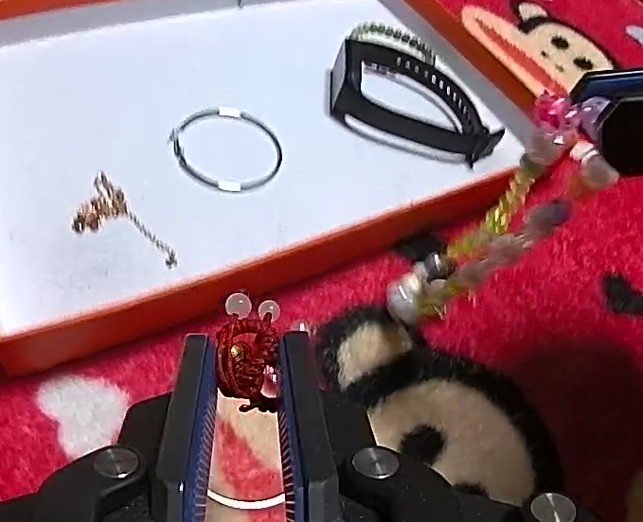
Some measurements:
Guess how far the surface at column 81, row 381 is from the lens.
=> 7.3 inches
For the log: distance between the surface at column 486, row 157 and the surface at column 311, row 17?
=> 5.6 inches
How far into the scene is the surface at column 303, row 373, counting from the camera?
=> 4.3 inches
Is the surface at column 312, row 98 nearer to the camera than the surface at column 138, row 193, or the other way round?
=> the surface at column 138, row 193
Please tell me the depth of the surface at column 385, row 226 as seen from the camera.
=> 9.2 inches
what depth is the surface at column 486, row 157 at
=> 12.3 inches
